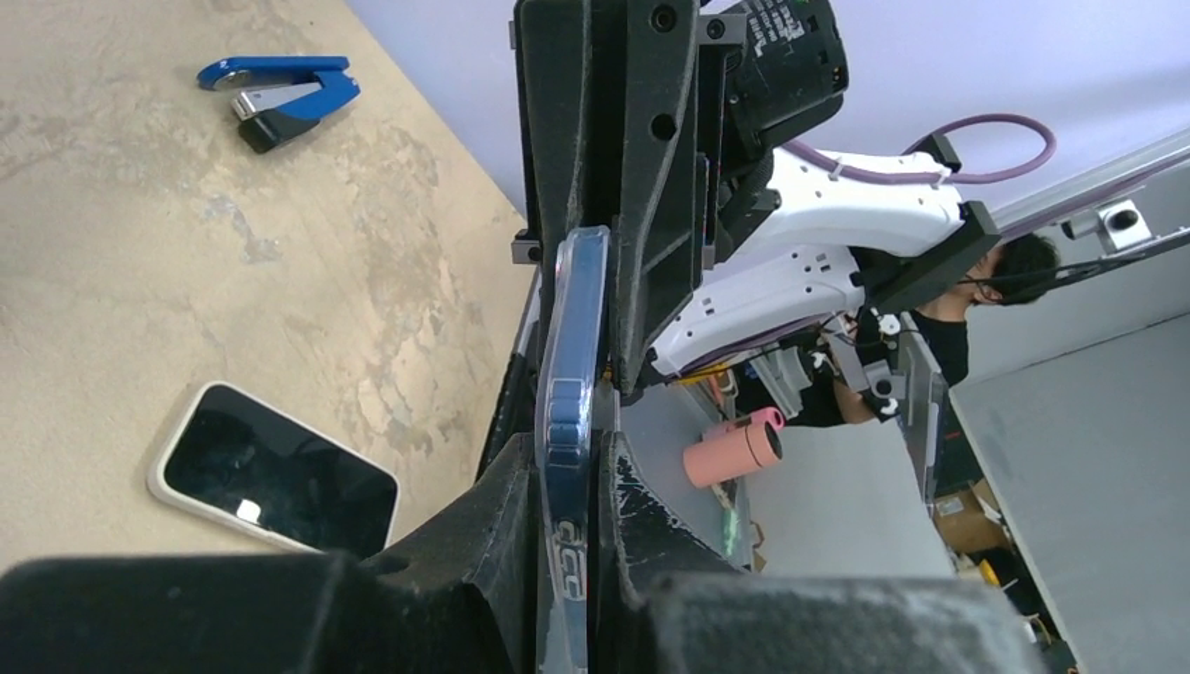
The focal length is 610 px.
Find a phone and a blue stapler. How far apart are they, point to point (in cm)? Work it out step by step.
Phone: at (250, 469), depth ~ 35.1 cm
Blue stapler: at (299, 87), depth ~ 49.4 cm
Gap in the image plane ~ 28.8 cm
Depth gap = 49.4 - 35.1 = 14.3 cm
Straight-line distance = sqrt(gap in the image plane**2 + depth gap**2) = sqrt(28.8**2 + 14.3**2) = 32.2 cm
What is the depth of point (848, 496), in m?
2.661
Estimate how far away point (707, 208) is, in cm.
21.9
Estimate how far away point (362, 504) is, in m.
0.407
